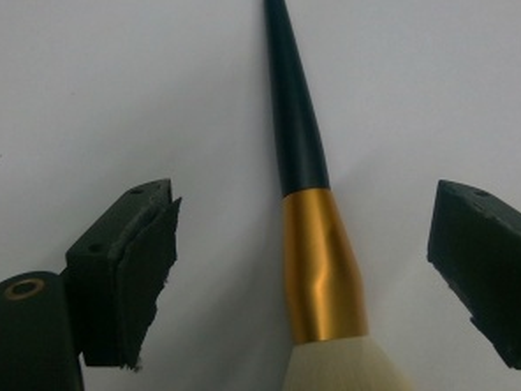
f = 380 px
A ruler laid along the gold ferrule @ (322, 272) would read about 47 millimeters.
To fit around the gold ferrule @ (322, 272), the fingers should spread 22 millimeters.
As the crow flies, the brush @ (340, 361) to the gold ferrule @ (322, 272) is 25 millimeters.
